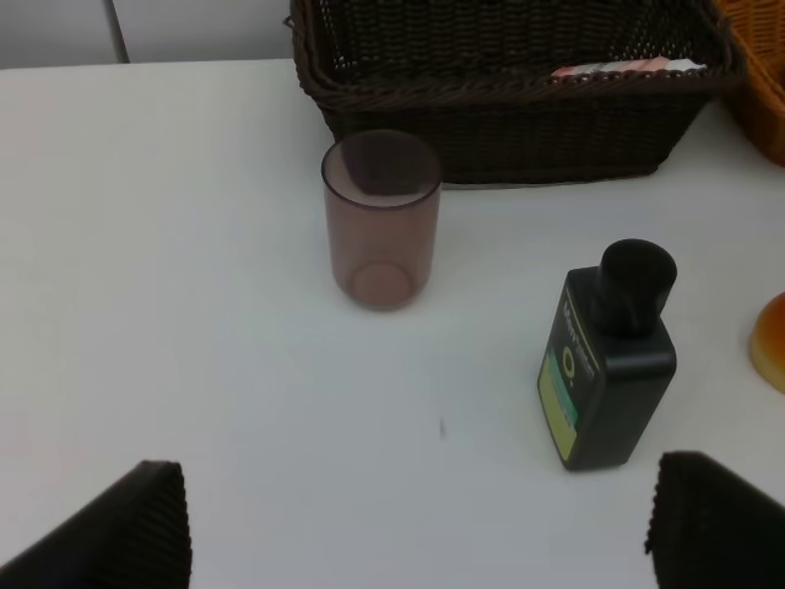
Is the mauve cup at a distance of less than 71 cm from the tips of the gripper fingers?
Yes
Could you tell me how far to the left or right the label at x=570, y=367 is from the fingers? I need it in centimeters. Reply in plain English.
The left/right gap between the gripper fingers and the label at x=570, y=367 measures 8.4 cm to the right.
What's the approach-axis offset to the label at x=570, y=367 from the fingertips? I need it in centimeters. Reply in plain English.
For the fingertips to be even with the label at x=570, y=367, the arm must advance 22.7 cm.
